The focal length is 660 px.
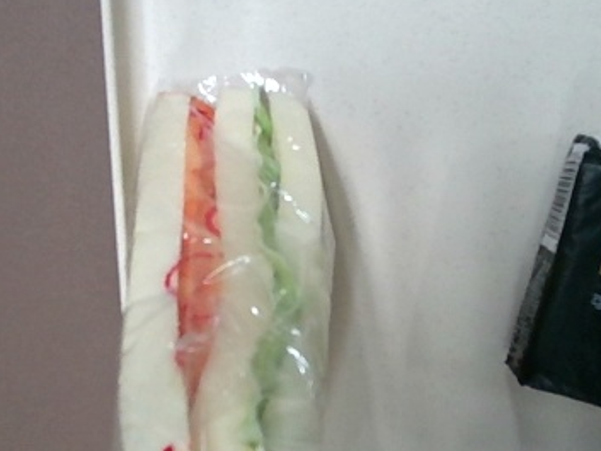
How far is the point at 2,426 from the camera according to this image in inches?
9.42

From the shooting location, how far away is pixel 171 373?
134mm

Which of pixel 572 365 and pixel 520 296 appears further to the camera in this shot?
pixel 520 296

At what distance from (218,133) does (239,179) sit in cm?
2.1

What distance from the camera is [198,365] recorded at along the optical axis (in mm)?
135

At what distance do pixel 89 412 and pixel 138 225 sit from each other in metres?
0.103

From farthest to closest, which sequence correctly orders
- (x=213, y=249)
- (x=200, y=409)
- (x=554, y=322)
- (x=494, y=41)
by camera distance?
(x=494, y=41) → (x=554, y=322) → (x=213, y=249) → (x=200, y=409)

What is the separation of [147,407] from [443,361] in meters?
0.114

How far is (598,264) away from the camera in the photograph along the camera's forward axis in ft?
0.582

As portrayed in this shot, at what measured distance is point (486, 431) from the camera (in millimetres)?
214

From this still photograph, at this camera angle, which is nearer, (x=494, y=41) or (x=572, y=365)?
(x=572, y=365)

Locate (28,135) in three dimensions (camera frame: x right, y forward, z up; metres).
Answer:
(-0.095, 0.225, 0.032)

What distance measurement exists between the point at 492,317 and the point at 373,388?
4.5 cm

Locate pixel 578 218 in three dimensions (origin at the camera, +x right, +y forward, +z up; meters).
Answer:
(0.074, 0.178, 0.002)

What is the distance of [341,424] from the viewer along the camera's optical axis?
22.0cm

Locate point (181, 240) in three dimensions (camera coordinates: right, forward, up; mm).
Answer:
(-29, 161, -4)

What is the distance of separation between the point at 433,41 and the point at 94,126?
115 millimetres

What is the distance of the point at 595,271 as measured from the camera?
17.8cm

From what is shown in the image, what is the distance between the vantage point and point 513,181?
0.205 metres

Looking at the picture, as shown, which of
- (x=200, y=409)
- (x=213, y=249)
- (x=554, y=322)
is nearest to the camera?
(x=200, y=409)

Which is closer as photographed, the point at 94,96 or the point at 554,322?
the point at 554,322

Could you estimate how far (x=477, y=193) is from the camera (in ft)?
0.678

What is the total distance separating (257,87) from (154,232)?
0.217 feet
